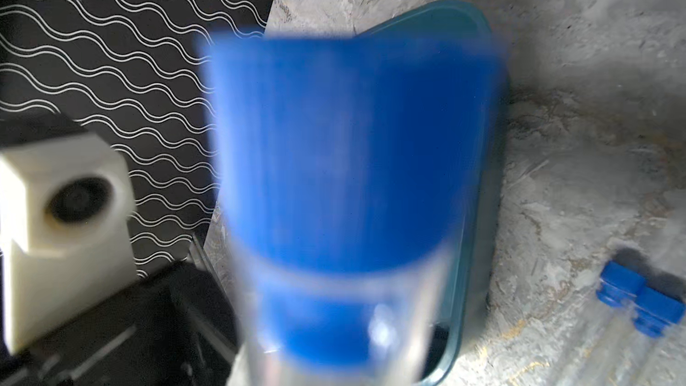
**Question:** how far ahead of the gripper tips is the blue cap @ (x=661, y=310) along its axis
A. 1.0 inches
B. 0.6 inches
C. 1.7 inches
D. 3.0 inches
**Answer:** C

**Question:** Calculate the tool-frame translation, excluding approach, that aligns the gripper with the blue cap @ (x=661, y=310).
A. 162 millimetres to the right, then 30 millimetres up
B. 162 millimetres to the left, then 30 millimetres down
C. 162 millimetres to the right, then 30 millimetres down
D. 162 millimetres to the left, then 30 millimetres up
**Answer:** C

